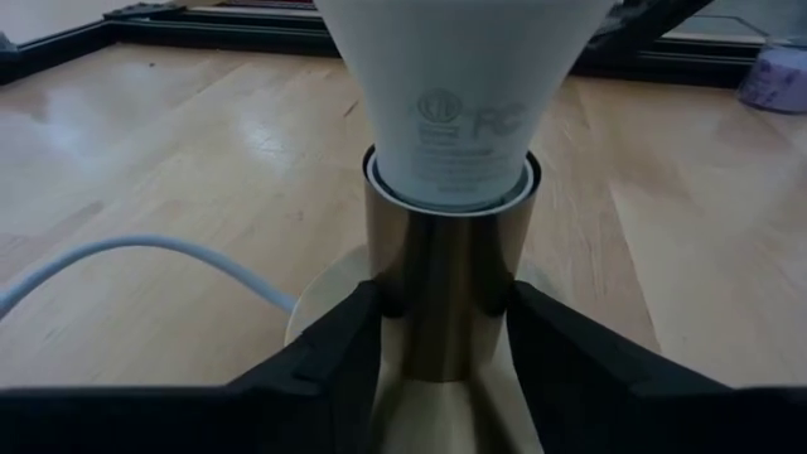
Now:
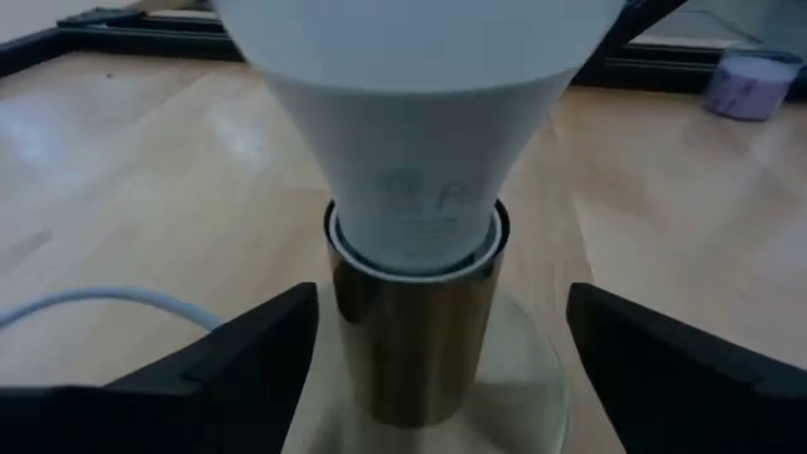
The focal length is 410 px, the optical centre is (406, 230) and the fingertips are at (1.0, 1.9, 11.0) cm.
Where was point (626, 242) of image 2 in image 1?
[663, 225]
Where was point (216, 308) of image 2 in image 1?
[263, 273]
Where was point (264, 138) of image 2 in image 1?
[298, 123]
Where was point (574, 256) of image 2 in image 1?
[611, 235]
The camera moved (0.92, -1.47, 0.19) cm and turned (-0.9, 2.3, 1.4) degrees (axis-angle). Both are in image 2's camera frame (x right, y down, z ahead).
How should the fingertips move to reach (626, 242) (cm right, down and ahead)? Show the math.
Same point in image 1: (663, 225)
Lens distortion: small
With the camera's turn undone = (663, 225) rotated by (0.9, -2.3, -1.4) degrees = (640, 213)
Disparity in y = 213 − 242 = -29 px
Pixels from centre = 213 − 230 = -17 px
Depth = (focal length × move down − pixels from centre × move ahead) / disparity = (410 × (-1.47) − (-17) × 0.19) / (-29) = (-602.7 − (-3.23)) / (-29) = -599.47 / (-29) = 20.7 cm
Right of the camera = (x − centre x) × depth / focal length = (626 − 406) × 20.7 / 410 = 11.1 cm
Down from the camera = (y − centre y) × depth / focal length = (242 − 230) × 20.7 / 410 = 0.6 cm
Offset = (right, down, depth) − fingertips = (11.1, 0.6, 20.7) − (1.0, 1.9, 11.0) = (10.1, -1.3, 9.7) cm
Between the fingers? no
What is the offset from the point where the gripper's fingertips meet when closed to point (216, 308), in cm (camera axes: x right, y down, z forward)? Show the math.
Same point in image 1: (263, 273)
Lens distortion: small
With the camera's turn undone = (263, 273) rotated by (0.9, -2.3, -1.4) degrees = (246, 271)
Disparity in y = 271 − 308 = -37 px
Pixels from centre = 271 − 230 = 41 px
Depth = (focal length × move down − pixels from centre × move ahead) / disparity = (410 × (-1.47) − 41 × 0.19) / (-37) = (-602.7 − 7.79) / (-37) = -610.49 / (-37) = 16.5 cm
Right of the camera = (x − centre x) × depth / focal length = (216 − 406) × 16.5 / 410 = -7.6 cm
Down from the camera = (y − centre y) × depth / focal length = (308 − 230) × 16.5 / 410 = 3.1 cm
Offset = (right, down, depth) − fingertips = (-7.6, 3.1, 16.5) − (1.0, 1.9, 11.0) = (-8.6, 1.2, 5.5) cm
Between the fingers? no
